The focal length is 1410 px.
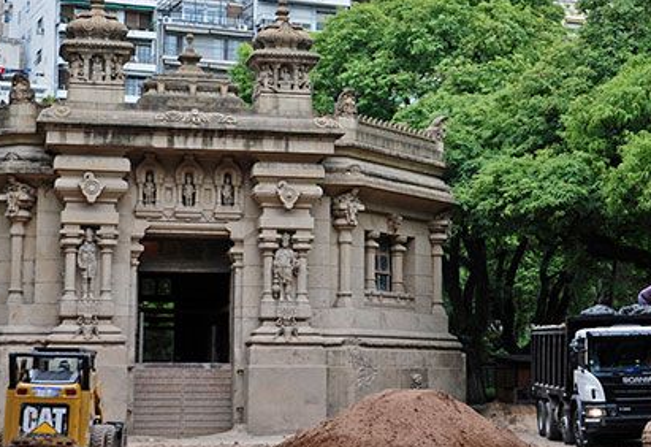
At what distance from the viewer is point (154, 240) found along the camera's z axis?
34.0 meters

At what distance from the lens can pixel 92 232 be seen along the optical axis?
32269 mm

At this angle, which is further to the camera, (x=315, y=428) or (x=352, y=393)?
(x=352, y=393)

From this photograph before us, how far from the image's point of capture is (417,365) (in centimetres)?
3548

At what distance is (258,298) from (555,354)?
6956 millimetres

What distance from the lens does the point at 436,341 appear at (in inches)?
1442

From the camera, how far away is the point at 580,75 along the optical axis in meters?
37.0

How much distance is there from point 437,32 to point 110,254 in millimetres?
16546

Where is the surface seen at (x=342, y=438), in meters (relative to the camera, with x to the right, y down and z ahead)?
(0.32, 3.88, 25.71)

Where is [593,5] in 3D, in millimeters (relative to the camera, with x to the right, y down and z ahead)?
(7425, -6042, 38554)

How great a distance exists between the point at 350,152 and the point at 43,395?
13.8m

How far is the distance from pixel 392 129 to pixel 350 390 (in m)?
6.98

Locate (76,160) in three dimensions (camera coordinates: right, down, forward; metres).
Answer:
(-5.62, -1.42, 32.21)

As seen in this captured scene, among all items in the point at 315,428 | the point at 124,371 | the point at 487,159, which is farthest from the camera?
the point at 487,159

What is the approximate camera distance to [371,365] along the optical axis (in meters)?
34.1

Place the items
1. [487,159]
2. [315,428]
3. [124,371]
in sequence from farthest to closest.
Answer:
1. [487,159]
2. [124,371]
3. [315,428]

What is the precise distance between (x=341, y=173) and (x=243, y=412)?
20.1 ft

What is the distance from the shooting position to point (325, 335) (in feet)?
109

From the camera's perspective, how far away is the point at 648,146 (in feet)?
101

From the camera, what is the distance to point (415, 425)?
84.4ft

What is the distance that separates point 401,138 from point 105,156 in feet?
26.6

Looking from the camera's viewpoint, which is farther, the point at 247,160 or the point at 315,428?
the point at 247,160

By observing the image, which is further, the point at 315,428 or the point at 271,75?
the point at 271,75
